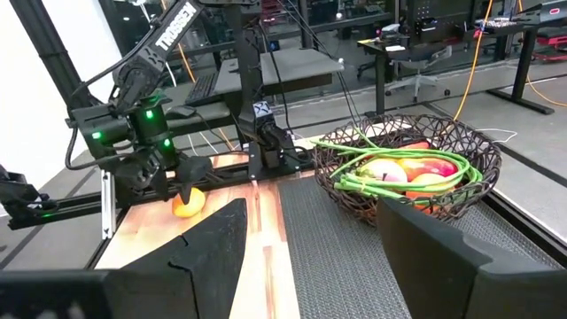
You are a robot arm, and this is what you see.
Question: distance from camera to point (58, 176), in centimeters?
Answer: 304.9 centimeters

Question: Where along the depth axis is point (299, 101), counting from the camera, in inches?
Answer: 146.0 inches

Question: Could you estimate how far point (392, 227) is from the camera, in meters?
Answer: 0.091 meters

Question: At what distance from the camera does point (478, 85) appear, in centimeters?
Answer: 336.1 centimeters

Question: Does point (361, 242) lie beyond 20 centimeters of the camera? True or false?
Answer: true

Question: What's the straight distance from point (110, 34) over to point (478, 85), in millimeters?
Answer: 4328 millimeters

